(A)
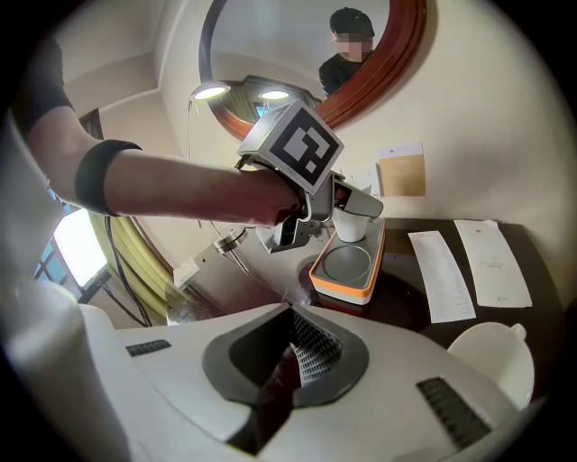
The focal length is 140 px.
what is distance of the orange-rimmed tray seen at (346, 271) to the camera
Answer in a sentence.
The orange-rimmed tray seen at (346, 271) sits 19.2 centimeters from the camera.

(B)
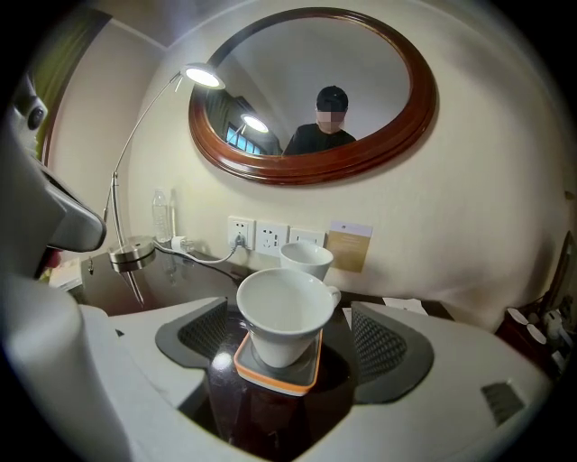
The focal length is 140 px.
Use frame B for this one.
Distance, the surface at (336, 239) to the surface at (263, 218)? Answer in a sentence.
The surface at (263, 218) lies at a distance from the surface at (336, 239) of about 19.3 centimeters.

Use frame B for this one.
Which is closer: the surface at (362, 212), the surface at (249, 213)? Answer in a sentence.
Of the surface at (249, 213) and the surface at (362, 212), the one nearer the lens is the surface at (362, 212).

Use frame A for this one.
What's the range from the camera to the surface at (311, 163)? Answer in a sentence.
The distance between the lens and the surface at (311, 163) is 11.3 centimeters.

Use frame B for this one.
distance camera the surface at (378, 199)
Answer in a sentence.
Looking through the camera, the surface at (378, 199) is about 27.4 centimeters away.

